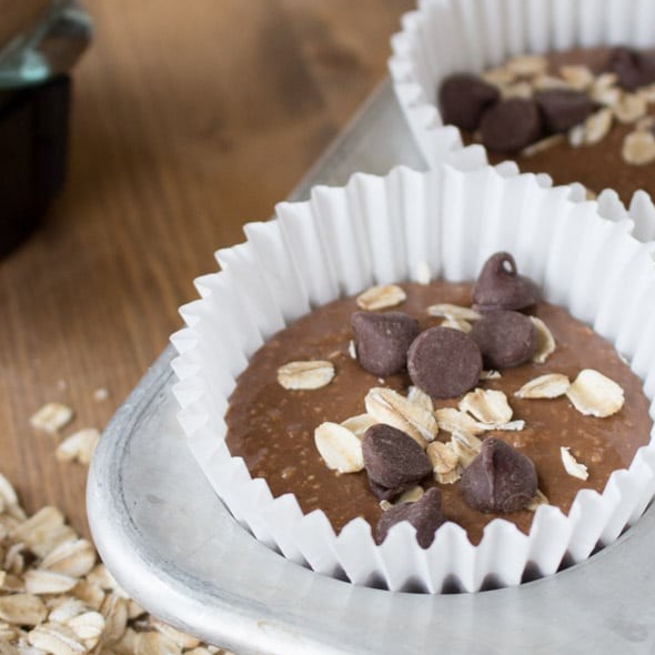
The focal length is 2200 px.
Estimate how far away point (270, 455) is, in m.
0.290
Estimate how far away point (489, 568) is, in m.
0.275
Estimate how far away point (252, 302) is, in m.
0.306
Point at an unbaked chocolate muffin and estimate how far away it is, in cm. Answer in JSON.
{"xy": [436, 405], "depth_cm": 29.8}
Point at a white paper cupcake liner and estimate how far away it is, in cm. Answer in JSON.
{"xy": [452, 249], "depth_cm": 32.1}
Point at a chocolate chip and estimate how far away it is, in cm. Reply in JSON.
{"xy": [499, 479], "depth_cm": 27.9}
